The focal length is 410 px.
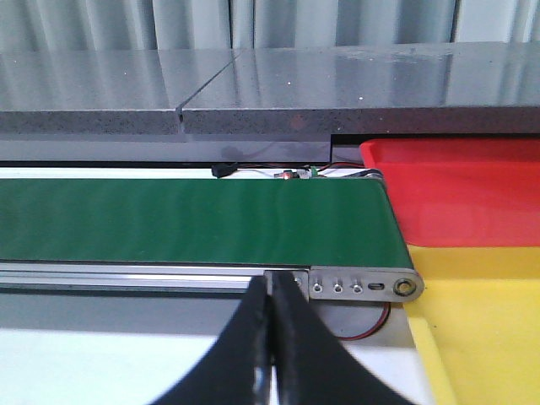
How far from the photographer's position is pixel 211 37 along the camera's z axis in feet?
4.013

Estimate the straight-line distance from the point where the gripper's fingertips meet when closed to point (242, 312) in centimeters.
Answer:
2.8

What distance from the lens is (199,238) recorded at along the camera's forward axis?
1.132ft

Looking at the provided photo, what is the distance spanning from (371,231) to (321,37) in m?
0.992

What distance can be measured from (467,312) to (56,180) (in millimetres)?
430

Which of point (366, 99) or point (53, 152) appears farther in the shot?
point (53, 152)

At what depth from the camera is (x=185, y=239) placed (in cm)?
34.4

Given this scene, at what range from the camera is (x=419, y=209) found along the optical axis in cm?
49.4

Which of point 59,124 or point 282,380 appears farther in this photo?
point 59,124

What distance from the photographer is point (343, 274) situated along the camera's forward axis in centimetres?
30.2

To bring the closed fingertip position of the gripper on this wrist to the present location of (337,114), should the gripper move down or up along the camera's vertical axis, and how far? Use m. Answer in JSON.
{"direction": "up", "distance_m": 0.142}

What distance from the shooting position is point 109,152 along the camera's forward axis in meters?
0.659

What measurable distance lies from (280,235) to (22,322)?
0.785ft

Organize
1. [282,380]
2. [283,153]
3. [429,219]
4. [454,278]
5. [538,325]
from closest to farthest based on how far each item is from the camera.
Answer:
[282,380] < [538,325] < [454,278] < [429,219] < [283,153]

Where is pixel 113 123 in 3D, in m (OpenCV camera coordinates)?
(-0.228, -0.102, 0.620)

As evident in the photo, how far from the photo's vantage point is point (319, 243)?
1.086 ft

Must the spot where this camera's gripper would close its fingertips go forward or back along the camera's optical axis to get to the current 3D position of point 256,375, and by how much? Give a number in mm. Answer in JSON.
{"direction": "back", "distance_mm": 49}

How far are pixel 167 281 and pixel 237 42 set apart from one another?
1037mm

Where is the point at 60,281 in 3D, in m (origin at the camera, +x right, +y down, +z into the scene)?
(-0.162, 0.070, 0.328)

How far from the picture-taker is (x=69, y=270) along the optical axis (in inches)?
12.75

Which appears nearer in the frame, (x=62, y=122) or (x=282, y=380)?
(x=282, y=380)

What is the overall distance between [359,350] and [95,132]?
19.59 inches

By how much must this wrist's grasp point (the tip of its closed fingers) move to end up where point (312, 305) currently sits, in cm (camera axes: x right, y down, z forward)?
(3.7, 6.9, 25.3)

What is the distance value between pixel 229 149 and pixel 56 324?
35.7cm

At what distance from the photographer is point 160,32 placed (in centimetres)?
122.7

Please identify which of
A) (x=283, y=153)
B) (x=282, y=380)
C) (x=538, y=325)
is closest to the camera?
(x=282, y=380)

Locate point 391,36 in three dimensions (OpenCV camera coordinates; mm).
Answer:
(356, -445, 1194)
